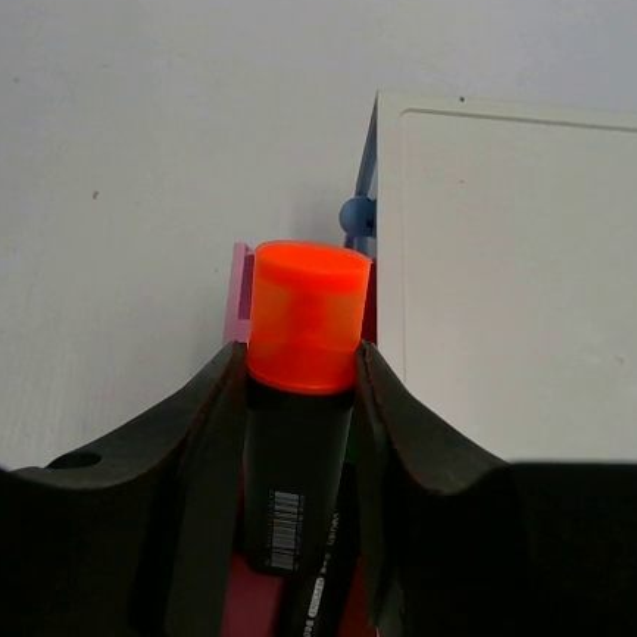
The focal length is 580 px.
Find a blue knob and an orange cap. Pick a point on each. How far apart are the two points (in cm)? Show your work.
Blue knob: at (359, 214), depth ~ 26.1 cm
Orange cap: at (305, 312), depth ~ 12.5 cm
Gap in the image plane ~ 4.4 cm
Depth gap = 26.1 - 12.5 = 13.6 cm
Distance = sqrt(gap in the image plane**2 + depth gap**2) = sqrt(4.4**2 + 13.6**2) = 14.3 cm
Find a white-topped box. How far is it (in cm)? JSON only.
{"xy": [575, 286], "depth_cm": 21.8}
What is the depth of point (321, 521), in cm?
15.0
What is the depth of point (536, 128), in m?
0.246
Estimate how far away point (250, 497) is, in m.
0.146
